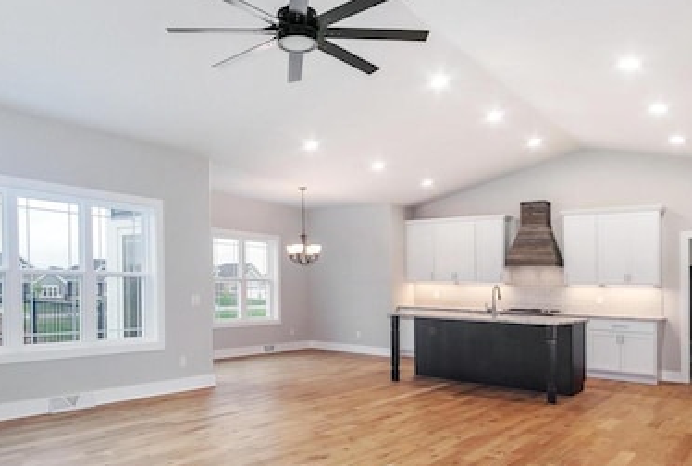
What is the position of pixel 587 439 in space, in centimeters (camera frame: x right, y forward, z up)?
(195, 491, -170)

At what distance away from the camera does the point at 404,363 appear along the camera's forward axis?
9.27m

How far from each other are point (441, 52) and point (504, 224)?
460cm

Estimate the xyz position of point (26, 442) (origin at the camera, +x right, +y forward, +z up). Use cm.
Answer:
(-254, 428, -167)

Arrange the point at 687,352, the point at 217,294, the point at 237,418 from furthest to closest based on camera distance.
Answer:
the point at 217,294, the point at 687,352, the point at 237,418

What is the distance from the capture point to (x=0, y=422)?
488 centimetres

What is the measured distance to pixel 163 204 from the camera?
6.56 metres

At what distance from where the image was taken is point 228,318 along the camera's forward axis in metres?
9.71

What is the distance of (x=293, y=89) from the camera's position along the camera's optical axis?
5.61m

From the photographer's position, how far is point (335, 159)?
7937 mm

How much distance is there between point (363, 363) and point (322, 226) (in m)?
2.95

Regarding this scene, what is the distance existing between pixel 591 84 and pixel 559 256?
147 inches

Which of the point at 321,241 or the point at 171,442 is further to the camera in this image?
the point at 321,241

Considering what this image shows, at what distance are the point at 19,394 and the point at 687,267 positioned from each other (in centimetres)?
809

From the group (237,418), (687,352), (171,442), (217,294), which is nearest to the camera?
(171,442)

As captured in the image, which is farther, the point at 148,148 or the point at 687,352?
the point at 687,352

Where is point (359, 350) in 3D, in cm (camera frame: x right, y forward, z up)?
(22, 1043, -213)

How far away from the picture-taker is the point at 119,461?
12.8 ft

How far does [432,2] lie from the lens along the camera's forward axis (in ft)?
13.8

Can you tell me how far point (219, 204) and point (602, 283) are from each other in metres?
5.88

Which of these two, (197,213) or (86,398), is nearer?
(86,398)

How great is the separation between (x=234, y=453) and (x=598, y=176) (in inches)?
269

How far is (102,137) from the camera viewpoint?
6.02 metres
